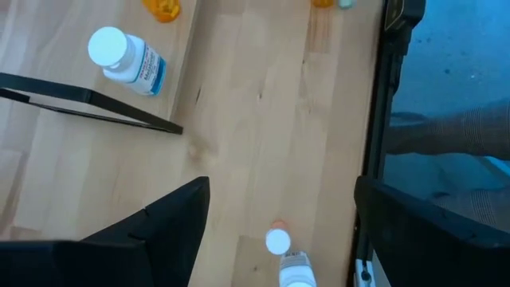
Which direction along each gripper axis, and how far, to get the fingertips on the white bottle cap at pixel (108, 39) in m? Format: JSON Positive means left and down and forward. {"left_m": 0.153, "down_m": -0.068, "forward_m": 0.167}
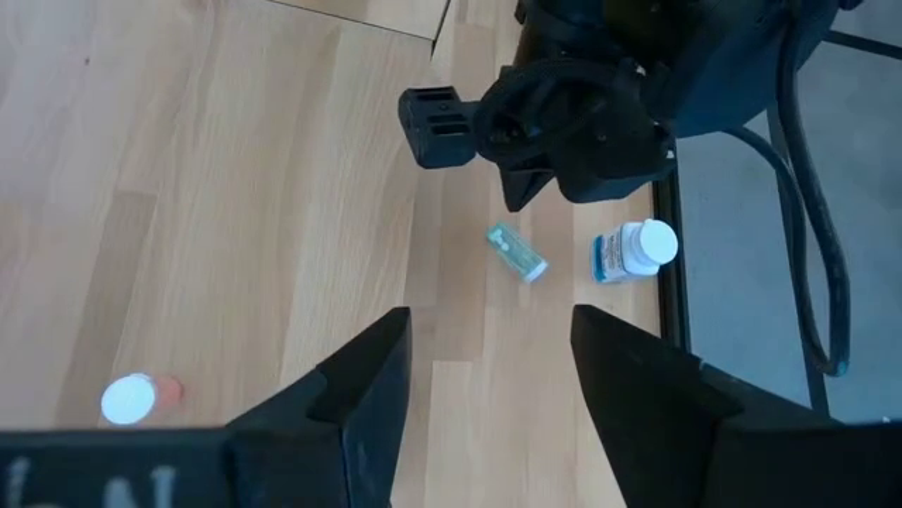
Which direction along each gripper axis, and how far, to get the fingertips on the white cap at pixel (130, 395) in m? Format: JSON Count left and down and forward as positive. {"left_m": 0.197, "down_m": 0.116, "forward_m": 0.122}
